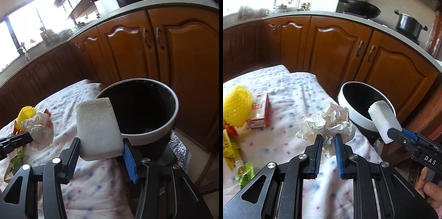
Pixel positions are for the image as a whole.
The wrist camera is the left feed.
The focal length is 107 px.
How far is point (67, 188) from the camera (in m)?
0.15
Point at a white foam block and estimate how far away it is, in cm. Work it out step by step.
Position in the image: (98, 129)
Endpoints: (77, 132), (118, 126)
Apparent size = sqrt((118 - 77)^2 + (132 - 126)^2) = 41 px
Physical size: about 4.9 cm
Distance from the camera = focal length * physical size / apparent size = 107 * 4.9 / 41 = 12.8 cm
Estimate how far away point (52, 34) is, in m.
1.35
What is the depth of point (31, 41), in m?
1.34
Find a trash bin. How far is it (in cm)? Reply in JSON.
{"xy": [174, 113], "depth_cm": 16.2}
